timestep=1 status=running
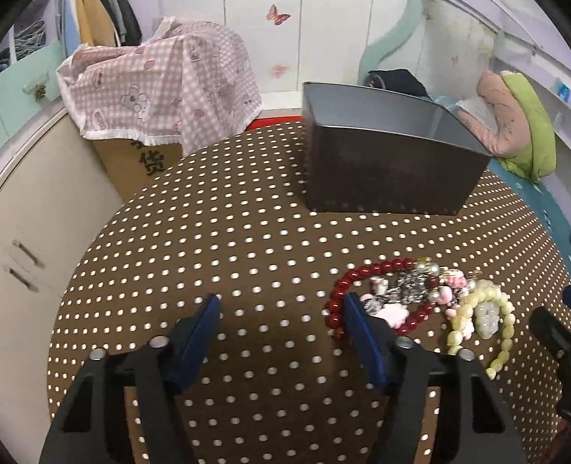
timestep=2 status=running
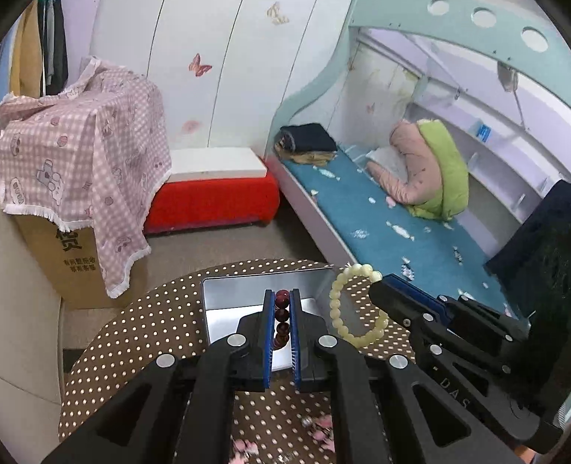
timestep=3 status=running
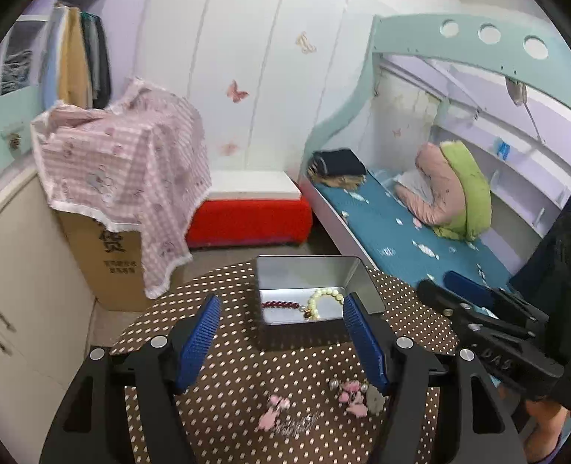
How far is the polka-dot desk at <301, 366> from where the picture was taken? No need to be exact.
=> 23 cm.
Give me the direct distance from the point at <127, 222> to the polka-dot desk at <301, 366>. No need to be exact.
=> 61 cm.
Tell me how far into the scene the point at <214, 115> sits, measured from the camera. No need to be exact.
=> 116 cm.
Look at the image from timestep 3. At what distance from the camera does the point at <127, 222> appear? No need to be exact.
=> 56 cm.
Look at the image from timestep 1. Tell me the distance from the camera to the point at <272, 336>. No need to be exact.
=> 11 cm.
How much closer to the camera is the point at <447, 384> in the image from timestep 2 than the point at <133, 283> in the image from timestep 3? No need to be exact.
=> 71 cm.
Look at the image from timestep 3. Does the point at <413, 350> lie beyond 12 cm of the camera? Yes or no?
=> No.
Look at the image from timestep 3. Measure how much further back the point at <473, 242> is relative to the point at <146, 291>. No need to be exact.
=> 56 cm.
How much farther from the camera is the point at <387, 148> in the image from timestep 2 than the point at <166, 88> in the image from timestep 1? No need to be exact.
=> 88 cm.
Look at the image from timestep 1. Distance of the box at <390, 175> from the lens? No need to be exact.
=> 14 cm.
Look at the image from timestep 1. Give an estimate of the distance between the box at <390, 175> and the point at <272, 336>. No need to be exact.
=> 12 cm.
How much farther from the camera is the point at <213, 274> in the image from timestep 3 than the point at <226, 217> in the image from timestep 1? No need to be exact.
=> 15 cm.
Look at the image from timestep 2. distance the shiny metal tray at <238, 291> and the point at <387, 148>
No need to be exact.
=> 146 cm.
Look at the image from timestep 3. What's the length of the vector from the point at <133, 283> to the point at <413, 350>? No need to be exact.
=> 99 cm.
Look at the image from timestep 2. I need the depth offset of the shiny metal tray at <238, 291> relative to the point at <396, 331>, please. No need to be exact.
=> -5 cm.
